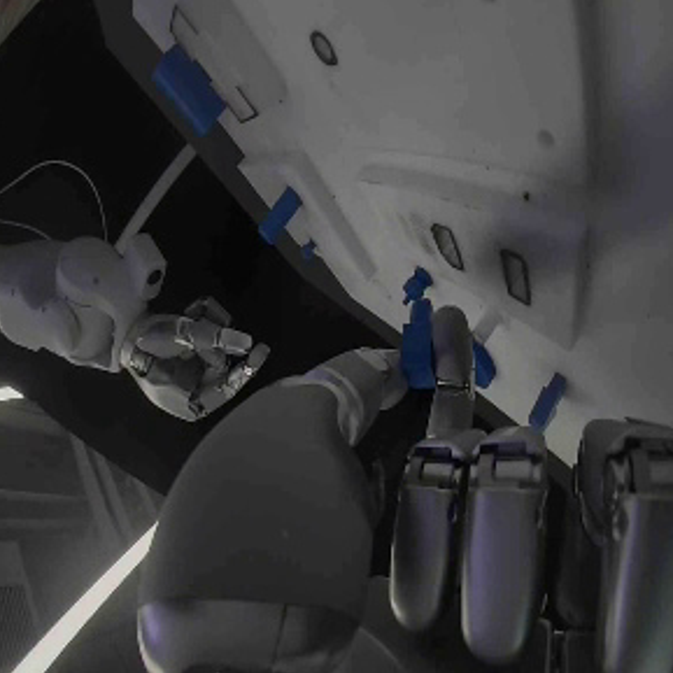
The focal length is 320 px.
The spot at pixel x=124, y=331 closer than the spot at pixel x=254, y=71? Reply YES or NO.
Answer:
NO
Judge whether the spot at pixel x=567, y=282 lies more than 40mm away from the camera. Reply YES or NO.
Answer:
YES
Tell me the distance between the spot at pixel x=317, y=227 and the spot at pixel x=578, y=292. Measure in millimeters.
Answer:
~201mm
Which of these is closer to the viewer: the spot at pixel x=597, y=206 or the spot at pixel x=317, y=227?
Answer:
The spot at pixel x=597, y=206 is nearer.
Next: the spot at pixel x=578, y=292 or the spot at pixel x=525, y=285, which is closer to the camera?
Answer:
the spot at pixel x=578, y=292
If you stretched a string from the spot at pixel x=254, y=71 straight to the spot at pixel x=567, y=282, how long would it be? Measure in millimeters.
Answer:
About 159mm.
